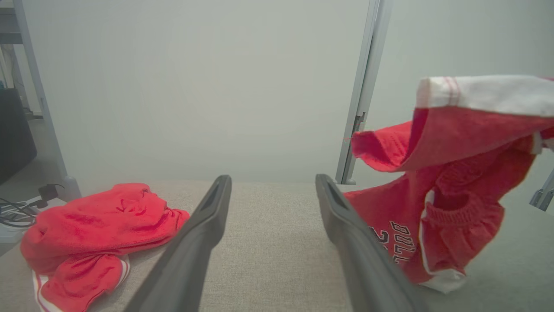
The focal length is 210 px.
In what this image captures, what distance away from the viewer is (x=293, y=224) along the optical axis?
0.334m

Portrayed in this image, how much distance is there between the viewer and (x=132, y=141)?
658 mm

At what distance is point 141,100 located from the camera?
620 mm

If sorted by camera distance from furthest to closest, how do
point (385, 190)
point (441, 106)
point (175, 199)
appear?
point (175, 199), point (385, 190), point (441, 106)

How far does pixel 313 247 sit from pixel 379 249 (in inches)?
9.86

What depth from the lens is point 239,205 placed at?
379mm

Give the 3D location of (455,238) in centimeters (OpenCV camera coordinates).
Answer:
(15.1, 7.2, 17.5)

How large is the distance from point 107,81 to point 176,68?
196 mm

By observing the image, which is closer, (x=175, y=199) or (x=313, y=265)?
(x=313, y=265)

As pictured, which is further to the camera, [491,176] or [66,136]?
[66,136]

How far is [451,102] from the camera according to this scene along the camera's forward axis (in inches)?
4.68

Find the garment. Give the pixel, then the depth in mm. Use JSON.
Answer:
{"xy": [455, 142], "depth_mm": 128}

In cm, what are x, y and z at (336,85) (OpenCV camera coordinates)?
(19.0, -21.2, 68.2)

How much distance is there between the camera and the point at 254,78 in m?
0.642

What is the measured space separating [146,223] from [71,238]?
7.3 centimetres

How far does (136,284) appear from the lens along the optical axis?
0.228m

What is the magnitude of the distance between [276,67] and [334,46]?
0.186 m

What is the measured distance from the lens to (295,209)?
375 mm
